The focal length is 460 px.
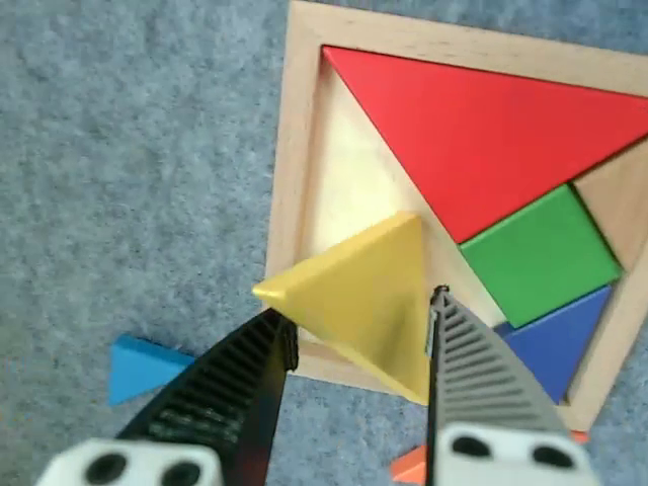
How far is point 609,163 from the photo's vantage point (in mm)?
126

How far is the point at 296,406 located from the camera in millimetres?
188

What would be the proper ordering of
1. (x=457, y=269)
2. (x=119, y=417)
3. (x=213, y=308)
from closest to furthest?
1. (x=457, y=269)
2. (x=213, y=308)
3. (x=119, y=417)

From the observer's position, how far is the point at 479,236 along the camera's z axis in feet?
0.456

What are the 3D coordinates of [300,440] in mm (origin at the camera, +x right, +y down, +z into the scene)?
(-10, 84, 195)

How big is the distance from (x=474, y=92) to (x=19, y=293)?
0.603 ft

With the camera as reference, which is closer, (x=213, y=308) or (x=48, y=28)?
(x=48, y=28)

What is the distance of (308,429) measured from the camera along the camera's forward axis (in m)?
0.192

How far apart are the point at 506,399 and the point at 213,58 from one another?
0.394 feet

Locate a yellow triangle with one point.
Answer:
(359, 299)

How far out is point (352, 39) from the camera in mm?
123

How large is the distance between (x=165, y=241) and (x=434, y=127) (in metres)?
0.101

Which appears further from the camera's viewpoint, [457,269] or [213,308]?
[213,308]

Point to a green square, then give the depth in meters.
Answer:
(538, 253), 0.139 meters

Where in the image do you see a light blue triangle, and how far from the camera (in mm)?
(143,363), 178 mm

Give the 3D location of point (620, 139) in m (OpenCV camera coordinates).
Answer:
(0.080, -0.028, 0.124)

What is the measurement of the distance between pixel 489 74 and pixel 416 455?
14.5cm

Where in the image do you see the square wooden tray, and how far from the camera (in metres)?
(294,151), 0.136 metres

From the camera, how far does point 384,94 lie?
0.126 meters

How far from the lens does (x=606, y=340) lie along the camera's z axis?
14.9 cm

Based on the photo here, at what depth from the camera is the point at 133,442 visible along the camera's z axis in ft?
0.252

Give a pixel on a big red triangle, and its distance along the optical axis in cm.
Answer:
(476, 132), 12.7 cm
